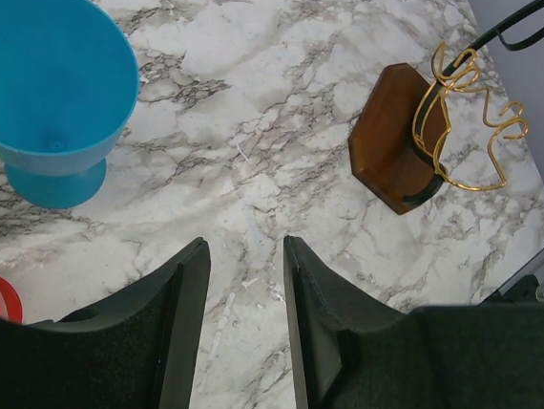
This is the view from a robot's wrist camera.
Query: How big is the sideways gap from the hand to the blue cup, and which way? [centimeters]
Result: 12.6 cm to the left
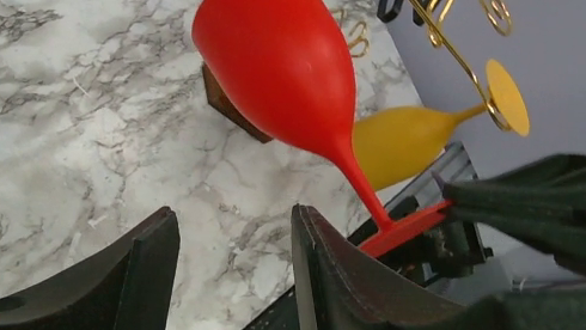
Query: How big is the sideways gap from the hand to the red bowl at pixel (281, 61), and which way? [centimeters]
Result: 2.1 cm to the right
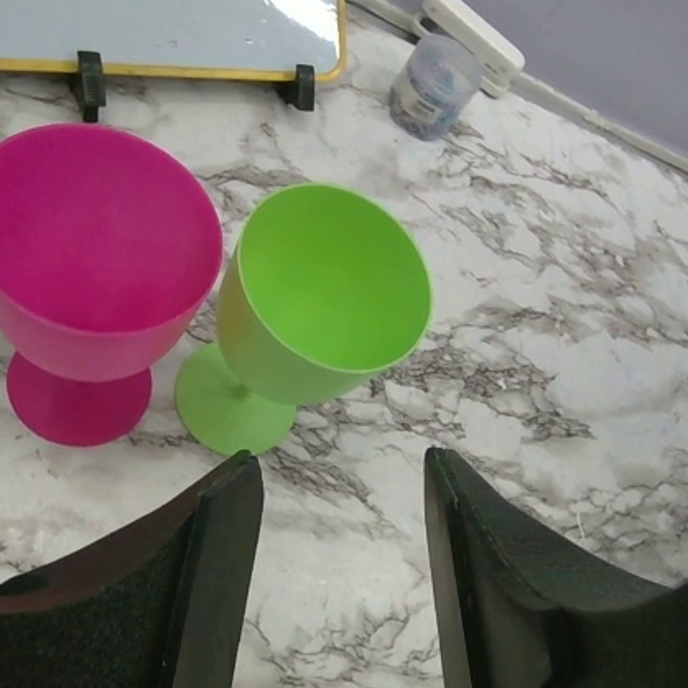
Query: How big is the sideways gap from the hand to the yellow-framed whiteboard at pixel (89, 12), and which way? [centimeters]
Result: 16.1 cm to the left
